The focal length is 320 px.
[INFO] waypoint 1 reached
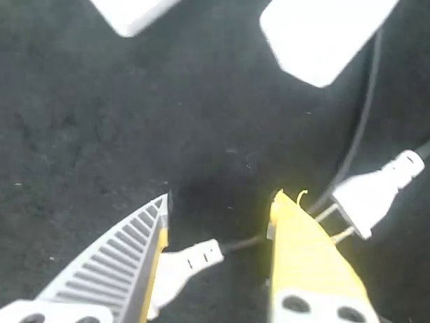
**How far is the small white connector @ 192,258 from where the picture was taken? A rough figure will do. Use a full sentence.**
In camera coordinates, the small white connector @ 192,258 has a depth of 0.14 meters.

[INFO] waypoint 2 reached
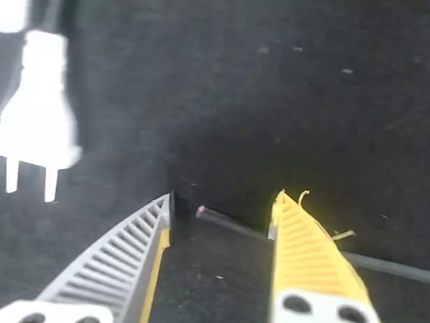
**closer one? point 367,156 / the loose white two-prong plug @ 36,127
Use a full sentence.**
For point 367,156 versus the loose white two-prong plug @ 36,127, closer to the camera is the loose white two-prong plug @ 36,127.

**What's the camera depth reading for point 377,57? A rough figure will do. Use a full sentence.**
The distance from the camera to point 377,57 is 0.11 meters.

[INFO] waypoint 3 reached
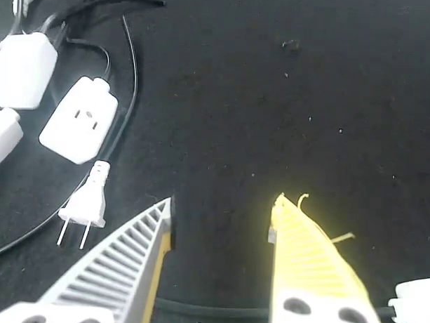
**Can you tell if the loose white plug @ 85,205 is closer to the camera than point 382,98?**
Yes

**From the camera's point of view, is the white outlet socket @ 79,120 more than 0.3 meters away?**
No

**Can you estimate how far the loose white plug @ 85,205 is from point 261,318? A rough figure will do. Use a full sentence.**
The distance of point 261,318 from the loose white plug @ 85,205 is about 0.11 meters.

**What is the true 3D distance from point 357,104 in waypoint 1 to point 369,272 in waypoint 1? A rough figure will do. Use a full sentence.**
Going straight from point 357,104 in waypoint 1 to point 369,272 in waypoint 1 covers 0.08 meters.

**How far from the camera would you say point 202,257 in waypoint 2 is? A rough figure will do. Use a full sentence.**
The distance between the lens and point 202,257 in waypoint 2 is 0.13 meters.

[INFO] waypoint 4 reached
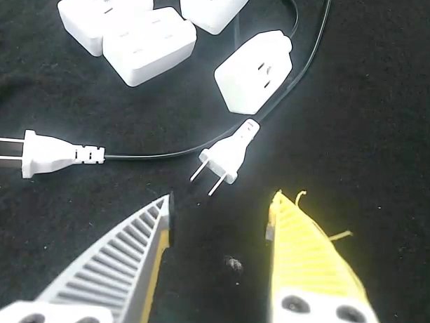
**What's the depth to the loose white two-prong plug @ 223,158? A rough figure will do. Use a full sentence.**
From the lens, the loose white two-prong plug @ 223,158 is about 0.18 meters away.

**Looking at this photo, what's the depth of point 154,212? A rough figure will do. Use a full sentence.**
Seen from the camera, point 154,212 lies at a depth of 0.12 meters.

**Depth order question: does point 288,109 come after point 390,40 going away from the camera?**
No

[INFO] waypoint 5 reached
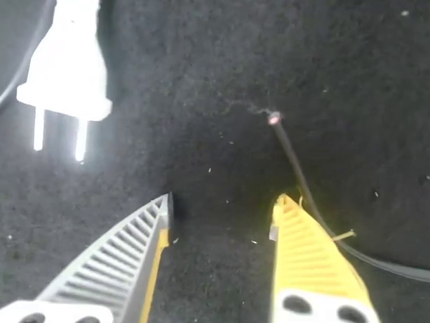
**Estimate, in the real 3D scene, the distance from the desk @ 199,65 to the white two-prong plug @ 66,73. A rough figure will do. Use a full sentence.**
The desk @ 199,65 and the white two-prong plug @ 66,73 sit about 0.04 meters from each other.

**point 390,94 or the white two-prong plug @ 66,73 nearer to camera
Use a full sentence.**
Of the two, point 390,94 and the white two-prong plug @ 66,73, the one nearest the camera is the white two-prong plug @ 66,73.

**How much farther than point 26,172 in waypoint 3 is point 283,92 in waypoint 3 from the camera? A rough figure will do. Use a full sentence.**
Compared with point 26,172 in waypoint 3, point 283,92 in waypoint 3 is farther from the lens by 0.06 meters.

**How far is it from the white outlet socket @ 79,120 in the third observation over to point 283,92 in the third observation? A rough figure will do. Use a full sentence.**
Point 283,92 in the third observation lies at a distance from the white outlet socket @ 79,120 in the third observation of about 0.15 meters.

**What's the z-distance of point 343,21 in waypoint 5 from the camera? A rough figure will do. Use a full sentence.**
The distance from the camera to point 343,21 in waypoint 5 is 0.10 meters.

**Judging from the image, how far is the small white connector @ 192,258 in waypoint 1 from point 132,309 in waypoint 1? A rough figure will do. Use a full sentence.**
The estimated distance from point 132,309 in waypoint 1 to the small white connector @ 192,258 in waypoint 1 is 0.06 meters.

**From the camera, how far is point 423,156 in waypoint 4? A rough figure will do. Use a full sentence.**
The distance from the camera to point 423,156 in waypoint 4 is 0.22 meters.

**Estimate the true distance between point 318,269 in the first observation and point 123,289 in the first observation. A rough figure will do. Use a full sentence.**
The distance separating point 318,269 in the first observation and point 123,289 in the first observation is roughly 0.05 meters.

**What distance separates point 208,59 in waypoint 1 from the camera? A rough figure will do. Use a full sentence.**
Judging by eye, point 208,59 in waypoint 1 is 0.12 meters from the camera.

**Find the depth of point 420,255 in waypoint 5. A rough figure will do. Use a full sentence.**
Point 420,255 in waypoint 5 has a depth from the camera of 0.13 meters.

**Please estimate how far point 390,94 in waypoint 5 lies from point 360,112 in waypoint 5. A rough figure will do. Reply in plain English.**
Straight-line distance, point 390,94 in waypoint 5 to point 360,112 in waypoint 5: 0.01 meters.

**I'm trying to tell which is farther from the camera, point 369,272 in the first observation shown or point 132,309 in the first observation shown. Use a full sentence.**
Between point 369,272 in the first observation shown and point 132,309 in the first observation shown, the object deeper in the scene is point 369,272 in the first observation shown.

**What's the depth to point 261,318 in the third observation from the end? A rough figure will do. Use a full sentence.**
From where the picture was taken, point 261,318 in the third observation from the end is about 0.17 meters away.

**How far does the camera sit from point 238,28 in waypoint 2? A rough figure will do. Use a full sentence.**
Looking through the camera, point 238,28 in waypoint 2 is about 0.10 meters away.

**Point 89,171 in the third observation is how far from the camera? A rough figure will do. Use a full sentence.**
The distance from the camera to point 89,171 in the third observation is 0.20 meters.

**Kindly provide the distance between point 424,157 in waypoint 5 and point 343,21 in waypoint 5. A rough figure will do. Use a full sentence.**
From point 424,157 in waypoint 5 to point 343,21 in waypoint 5 it is 0.06 meters.

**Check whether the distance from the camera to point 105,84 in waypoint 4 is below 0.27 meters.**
Yes

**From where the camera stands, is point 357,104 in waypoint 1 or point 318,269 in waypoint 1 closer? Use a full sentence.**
Comparing point 357,104 in waypoint 1 and point 318,269 in waypoint 1, the smaller distance from the camera belongs to point 318,269 in waypoint 1.

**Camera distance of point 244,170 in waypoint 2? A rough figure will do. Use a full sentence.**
The camera's distance to point 244,170 in waypoint 2 comes out to 0.12 meters.

